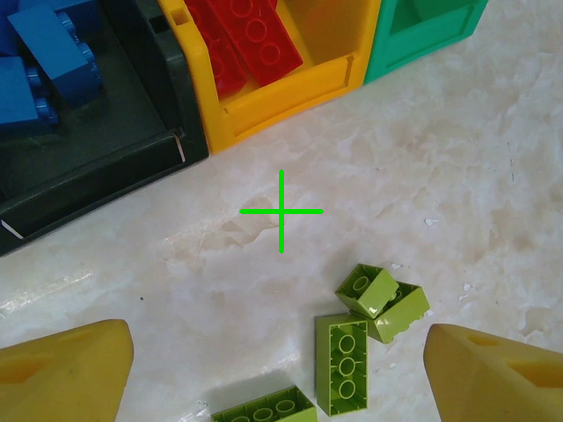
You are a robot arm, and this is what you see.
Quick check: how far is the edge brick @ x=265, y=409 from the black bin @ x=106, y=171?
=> 18.0 centimetres or so.
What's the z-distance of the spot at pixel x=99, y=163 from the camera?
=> Close to 17.2 centimetres.
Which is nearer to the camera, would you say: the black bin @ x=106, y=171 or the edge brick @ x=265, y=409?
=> Looks like the black bin.
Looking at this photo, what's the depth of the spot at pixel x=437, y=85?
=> Depth: 30.7 centimetres.
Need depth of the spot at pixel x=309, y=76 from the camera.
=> 21.0 centimetres.
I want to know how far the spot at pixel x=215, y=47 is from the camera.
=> About 21.2 centimetres from the camera.
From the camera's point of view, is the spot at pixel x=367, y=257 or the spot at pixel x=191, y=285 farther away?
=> The spot at pixel x=367, y=257, by depth.
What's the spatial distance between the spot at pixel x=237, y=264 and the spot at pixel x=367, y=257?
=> roughly 10.6 centimetres
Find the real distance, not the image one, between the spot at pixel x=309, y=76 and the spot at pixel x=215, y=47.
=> It's about 6.0 centimetres.
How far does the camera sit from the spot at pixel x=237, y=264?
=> Somewhere near 23.9 centimetres.
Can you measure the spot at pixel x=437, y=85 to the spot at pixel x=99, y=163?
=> The distance is about 28.4 centimetres.
